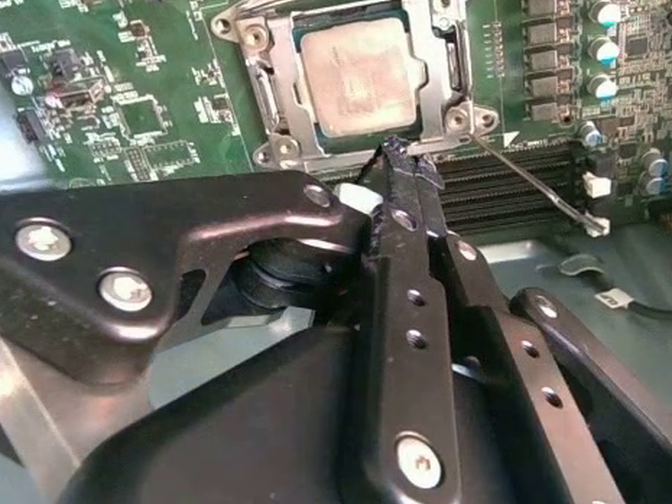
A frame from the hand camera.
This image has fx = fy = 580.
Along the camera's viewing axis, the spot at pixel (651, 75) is 212 mm out.
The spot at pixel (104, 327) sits 66 mm from the camera.
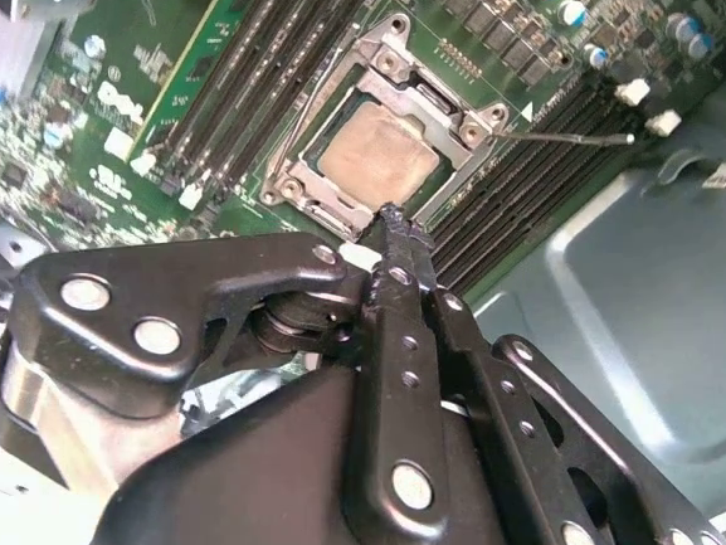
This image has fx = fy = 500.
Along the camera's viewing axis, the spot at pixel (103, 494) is 60 mm out.
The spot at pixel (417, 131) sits 212 mm from the camera.
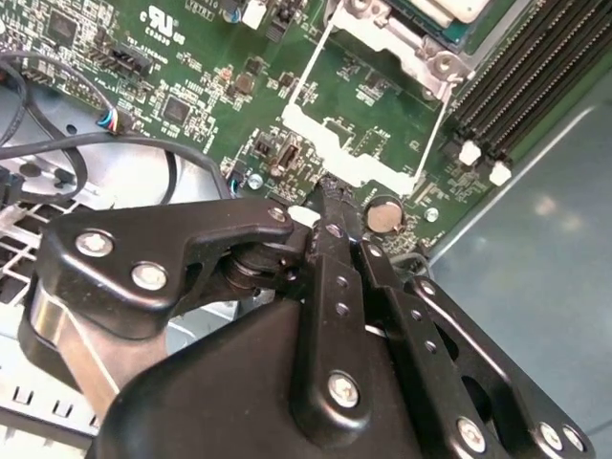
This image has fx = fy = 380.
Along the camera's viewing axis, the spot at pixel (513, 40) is 166 mm out.
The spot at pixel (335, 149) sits 144 mm from the camera.
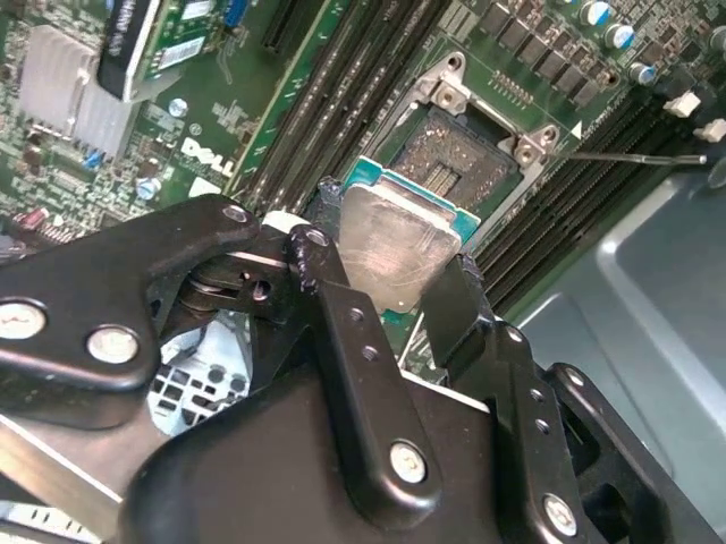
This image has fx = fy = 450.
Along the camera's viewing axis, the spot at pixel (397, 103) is 200 mm out.
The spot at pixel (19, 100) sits 194 mm from the camera.
